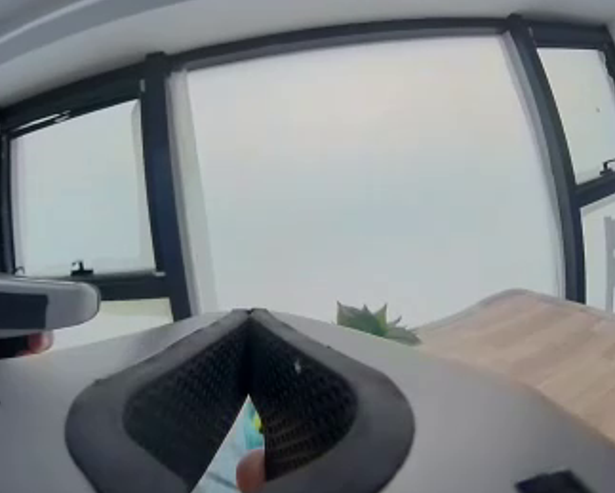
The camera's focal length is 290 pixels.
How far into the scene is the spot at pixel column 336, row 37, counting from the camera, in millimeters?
960 mm.

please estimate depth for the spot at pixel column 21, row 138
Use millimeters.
868 mm.

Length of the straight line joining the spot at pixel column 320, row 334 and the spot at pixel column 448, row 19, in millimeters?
1491 mm.

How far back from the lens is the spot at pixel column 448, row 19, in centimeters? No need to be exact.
100 cm.

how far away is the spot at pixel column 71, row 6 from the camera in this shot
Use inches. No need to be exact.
22 in.

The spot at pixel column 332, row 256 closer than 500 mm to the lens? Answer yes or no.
No.

